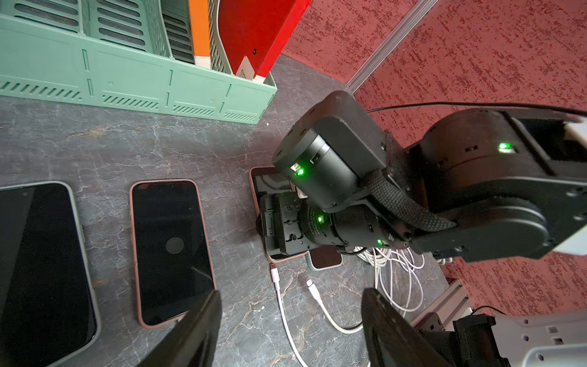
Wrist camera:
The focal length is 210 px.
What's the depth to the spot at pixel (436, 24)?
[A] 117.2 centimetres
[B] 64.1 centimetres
[B] 64.1 centimetres
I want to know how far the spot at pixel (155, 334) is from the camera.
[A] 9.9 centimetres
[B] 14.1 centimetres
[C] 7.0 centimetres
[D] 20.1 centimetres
[D] 20.1 centimetres
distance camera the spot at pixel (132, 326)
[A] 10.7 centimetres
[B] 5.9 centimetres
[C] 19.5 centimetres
[C] 19.5 centimetres
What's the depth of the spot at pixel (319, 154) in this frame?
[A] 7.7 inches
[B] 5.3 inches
[B] 5.3 inches
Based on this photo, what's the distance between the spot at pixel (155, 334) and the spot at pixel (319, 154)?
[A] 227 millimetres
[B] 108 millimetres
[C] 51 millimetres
[A] 227 millimetres
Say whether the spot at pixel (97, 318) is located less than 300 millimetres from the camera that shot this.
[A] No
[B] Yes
[B] Yes
